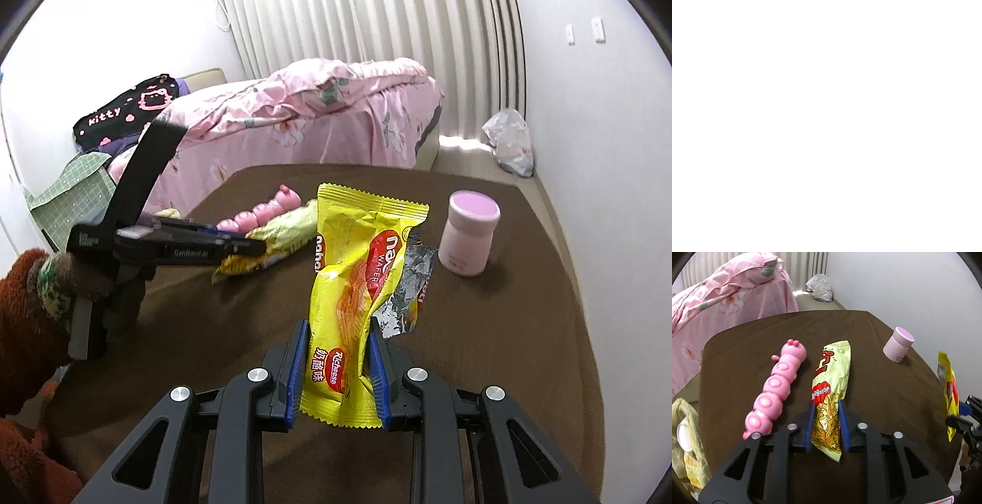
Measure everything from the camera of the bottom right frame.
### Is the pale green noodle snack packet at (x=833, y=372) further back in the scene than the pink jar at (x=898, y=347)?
No

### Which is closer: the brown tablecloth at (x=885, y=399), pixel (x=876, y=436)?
Pixel (x=876, y=436)

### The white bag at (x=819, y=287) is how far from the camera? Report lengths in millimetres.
1300 millimetres

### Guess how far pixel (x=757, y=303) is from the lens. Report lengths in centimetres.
26.9 centimetres

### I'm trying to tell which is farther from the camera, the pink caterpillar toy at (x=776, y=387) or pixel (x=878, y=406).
Pixel (x=878, y=406)

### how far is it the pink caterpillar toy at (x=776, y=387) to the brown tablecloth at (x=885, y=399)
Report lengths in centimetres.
15.6 centimetres

